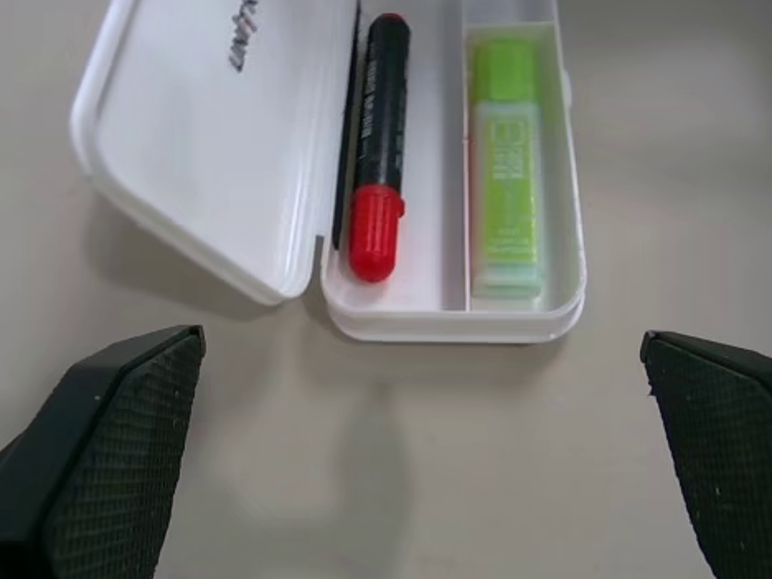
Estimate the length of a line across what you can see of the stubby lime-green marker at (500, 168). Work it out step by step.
Real size ≈ 2.4 cm
Opposite edges: (474, 168), (540, 168)
Apparent size = 540 − 474 = 66 px
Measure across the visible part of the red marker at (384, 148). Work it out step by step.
Real size ≈ 1.7 cm
Opposite edges: (359, 147), (404, 150)
Apparent size = √((404 − 359)² + (150 − 147)²) = 45 px
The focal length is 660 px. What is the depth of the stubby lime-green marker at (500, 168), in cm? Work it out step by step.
Distance from the camera = focal length × real size / apparent size = 660 × 2.4 / 66 = 24.0 cm
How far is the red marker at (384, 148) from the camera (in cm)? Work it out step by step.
Distance from the camera = focal length × real size / apparent size = 660 × 1.7 / 45 = 24.9 cm
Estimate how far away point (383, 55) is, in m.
0.258
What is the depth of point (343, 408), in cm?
20.8
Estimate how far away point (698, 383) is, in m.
0.087
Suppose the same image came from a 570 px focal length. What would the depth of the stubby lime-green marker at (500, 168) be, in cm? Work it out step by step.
Distance from the camera = focal length × real size / apparent size = 570 × 2.4 / 66 = 20.7 cm
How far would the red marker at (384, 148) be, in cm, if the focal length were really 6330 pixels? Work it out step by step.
Distance from the camera = focal length × real size / apparent size = 6330 × 1.7 / 45 = 239.1 cm
